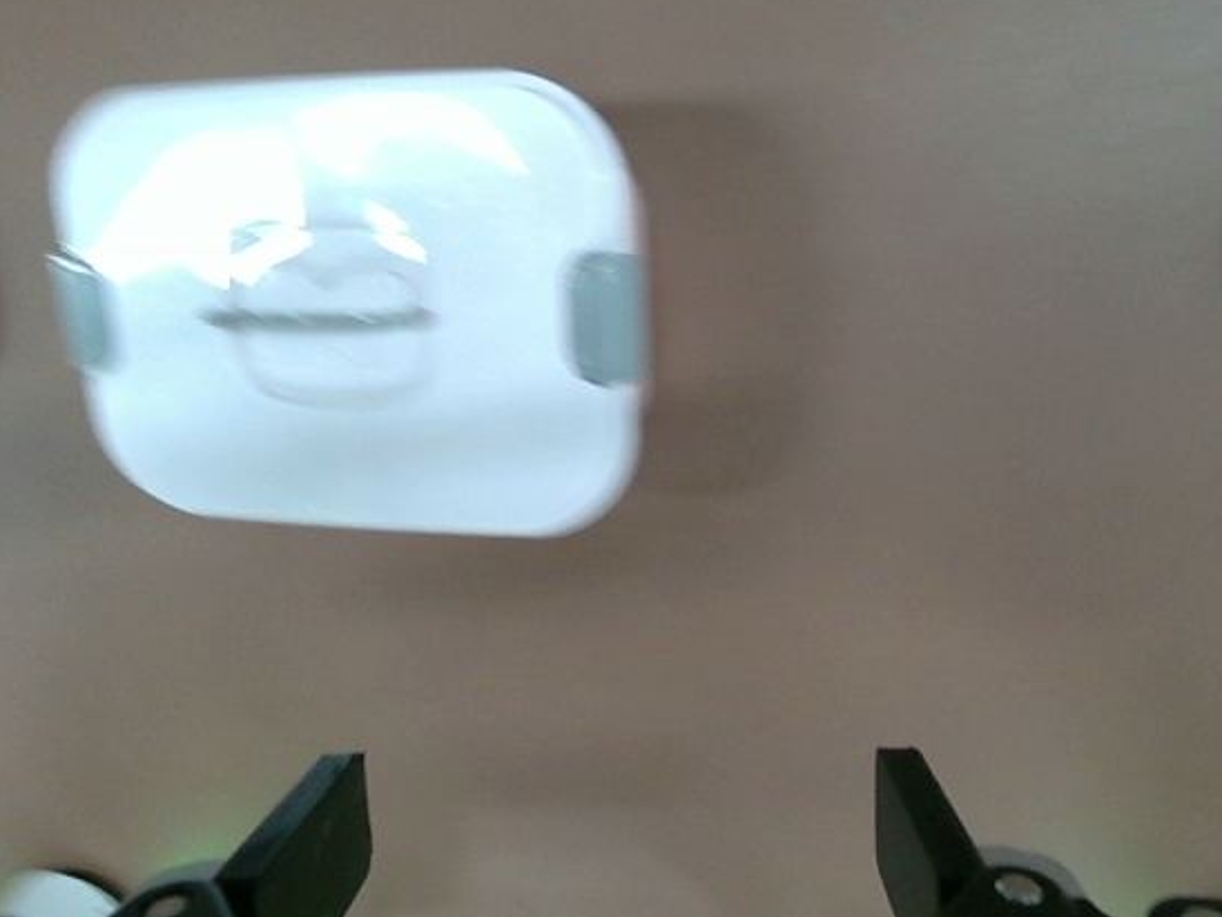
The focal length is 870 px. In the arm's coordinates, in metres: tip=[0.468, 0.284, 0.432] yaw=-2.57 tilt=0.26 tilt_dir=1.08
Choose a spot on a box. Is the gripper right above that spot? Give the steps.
Box: at (348, 295)
Where the gripper would land: (803, 388)
Gap right in the image ~ -0.236 m
Gap up in the image ~ 0.072 m
Image right, in the arm's axes = (cos(yaw), sin(yaw)) = (cos(-2.57), sin(-2.57)) = (-0.841, -0.541)
Image up, in the arm's axes = (-sin(yaw), cos(yaw)) = (0.541, -0.841)
Move = gap right * image right + gap up * image up = -0.236 * (-0.841, -0.541) + 0.072 * (0.541, -0.841) = (0.237, 0.067) m
Target = tip + move = (0.468, 0.284) + (0.237, 0.067) = (0.705, 0.351) m
Length of the move = sqrt(0.237**2 + 0.067**2) = 0.246 m
Lined up (within 0.02 m)? 0.246 >= 0.02, so no
